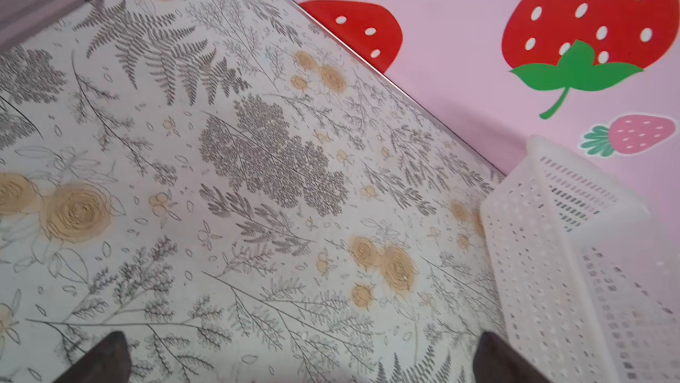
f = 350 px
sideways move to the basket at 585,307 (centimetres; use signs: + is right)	23.4
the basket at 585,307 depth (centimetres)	28.8
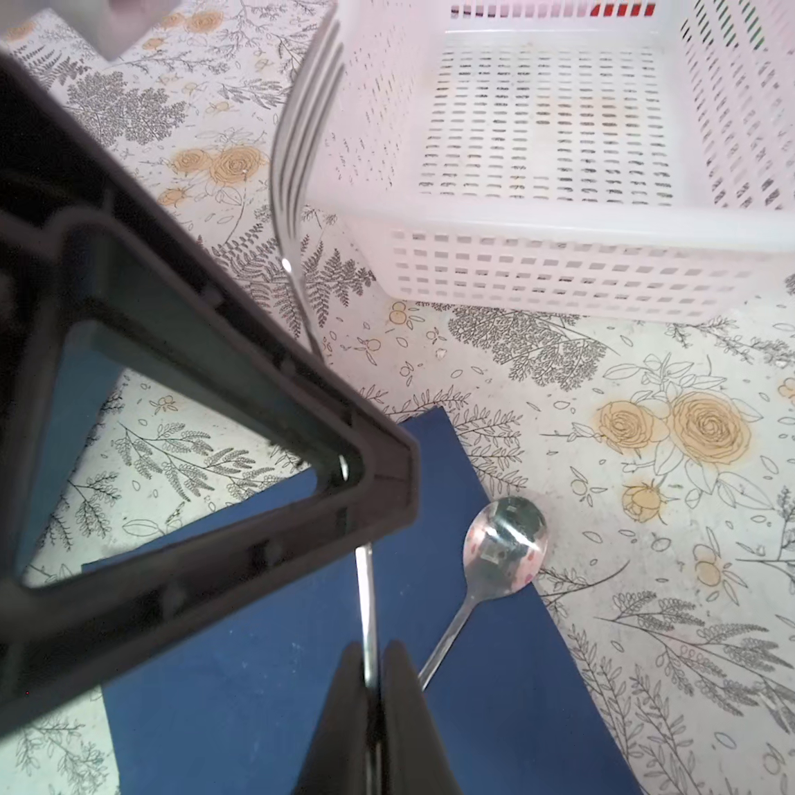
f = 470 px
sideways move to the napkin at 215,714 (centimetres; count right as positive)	-7.0
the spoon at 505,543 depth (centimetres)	21.7
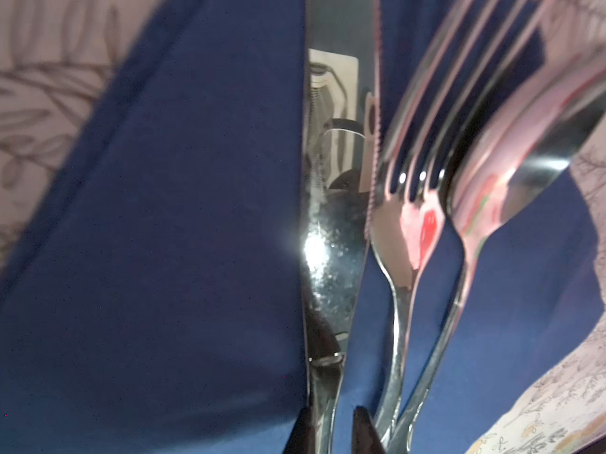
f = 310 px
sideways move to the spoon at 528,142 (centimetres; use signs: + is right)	4.0
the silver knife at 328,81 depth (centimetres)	5.5
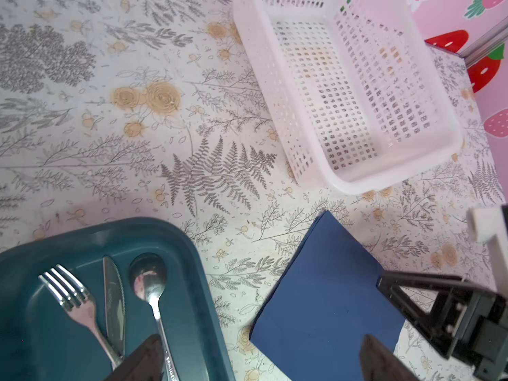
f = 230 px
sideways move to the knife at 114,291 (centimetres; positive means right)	-14.8
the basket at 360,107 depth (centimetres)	41.7
